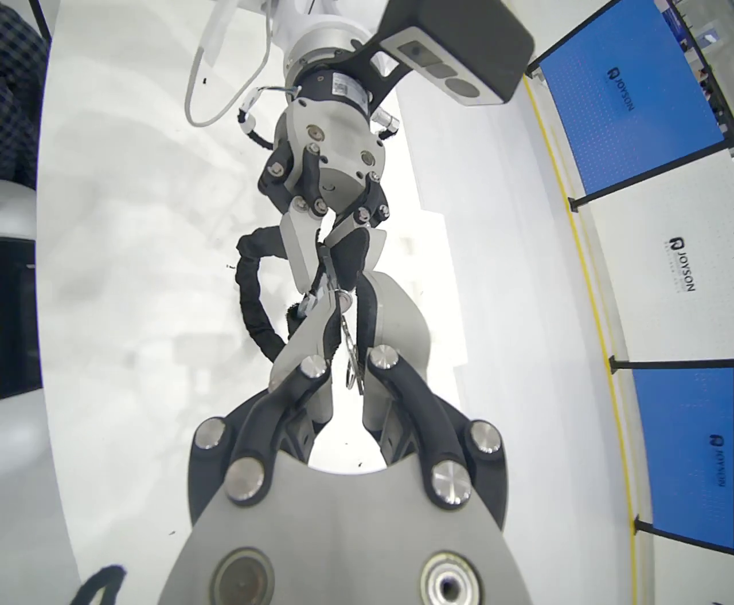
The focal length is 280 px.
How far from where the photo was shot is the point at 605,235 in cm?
236.0

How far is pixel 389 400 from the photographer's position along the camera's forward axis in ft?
0.259

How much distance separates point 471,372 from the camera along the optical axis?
4.614ft

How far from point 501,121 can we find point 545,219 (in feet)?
2.852

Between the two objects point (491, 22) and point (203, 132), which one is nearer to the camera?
point (491, 22)

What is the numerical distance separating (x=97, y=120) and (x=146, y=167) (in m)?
0.085

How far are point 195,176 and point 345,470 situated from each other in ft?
1.601

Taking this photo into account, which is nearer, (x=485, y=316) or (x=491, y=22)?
(x=491, y=22)

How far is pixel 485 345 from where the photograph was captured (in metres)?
1.496

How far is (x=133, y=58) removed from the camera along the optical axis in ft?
1.170

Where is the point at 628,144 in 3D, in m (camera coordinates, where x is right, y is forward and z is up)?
(2.230, 2.067, 1.199)

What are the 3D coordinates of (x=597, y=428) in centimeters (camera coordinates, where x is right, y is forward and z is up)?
(184.2, 196.3, -108.5)

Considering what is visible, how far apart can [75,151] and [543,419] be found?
2233 mm

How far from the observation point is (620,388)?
2.375m

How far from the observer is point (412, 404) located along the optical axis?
7.3 centimetres

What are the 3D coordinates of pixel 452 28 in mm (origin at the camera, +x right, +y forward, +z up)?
(38, 103, 105)

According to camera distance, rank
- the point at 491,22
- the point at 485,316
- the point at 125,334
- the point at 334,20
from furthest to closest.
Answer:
the point at 485,316, the point at 125,334, the point at 334,20, the point at 491,22

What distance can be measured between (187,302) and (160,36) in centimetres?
41.0

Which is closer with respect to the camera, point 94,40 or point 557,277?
point 94,40

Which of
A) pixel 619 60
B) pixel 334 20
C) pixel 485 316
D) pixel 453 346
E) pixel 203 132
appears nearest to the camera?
pixel 334 20

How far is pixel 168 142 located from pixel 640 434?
12.184 feet

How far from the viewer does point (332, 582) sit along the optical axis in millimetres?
45

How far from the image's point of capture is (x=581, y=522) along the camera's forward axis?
1652mm
